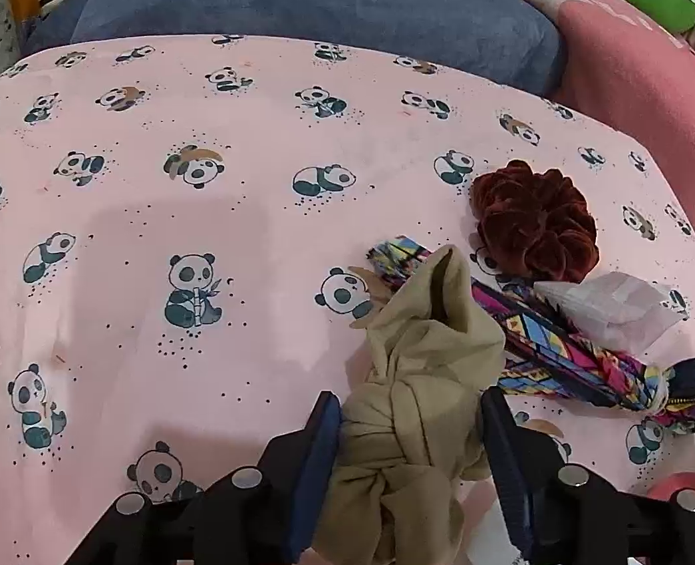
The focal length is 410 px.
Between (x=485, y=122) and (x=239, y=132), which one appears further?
(x=485, y=122)

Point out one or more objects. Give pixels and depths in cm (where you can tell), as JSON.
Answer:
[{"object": "pink panda sheet", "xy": [139, 259], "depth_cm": 17.0}, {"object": "multicoloured patterned cloth", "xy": [566, 353], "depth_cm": 14.5}, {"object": "crumpled tissue", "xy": [606, 306]}, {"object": "knotted tan cloth", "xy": [413, 426], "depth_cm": 11.3}, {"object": "maroon scrunchie", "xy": [535, 223], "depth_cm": 18.5}]

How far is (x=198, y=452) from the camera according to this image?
0.437 ft

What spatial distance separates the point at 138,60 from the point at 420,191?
0.808 feet

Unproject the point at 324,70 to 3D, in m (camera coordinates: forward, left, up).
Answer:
(0.270, 0.021, 0.153)

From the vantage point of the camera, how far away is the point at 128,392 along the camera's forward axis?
140 mm

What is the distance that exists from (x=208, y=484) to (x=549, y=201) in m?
0.211

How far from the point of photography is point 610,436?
0.517 feet

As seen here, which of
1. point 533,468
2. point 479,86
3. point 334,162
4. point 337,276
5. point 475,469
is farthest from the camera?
point 479,86

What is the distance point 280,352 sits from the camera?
0.158m

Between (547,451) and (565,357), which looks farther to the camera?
(565,357)

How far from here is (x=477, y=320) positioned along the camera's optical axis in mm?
131

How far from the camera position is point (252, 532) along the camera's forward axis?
67 mm

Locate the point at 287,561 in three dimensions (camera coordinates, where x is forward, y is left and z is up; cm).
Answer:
(6.4, 1.3, -5.2)

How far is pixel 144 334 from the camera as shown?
6.02 inches

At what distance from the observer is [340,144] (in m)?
0.227

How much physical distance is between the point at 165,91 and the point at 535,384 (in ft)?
0.921

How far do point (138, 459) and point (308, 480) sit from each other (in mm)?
86
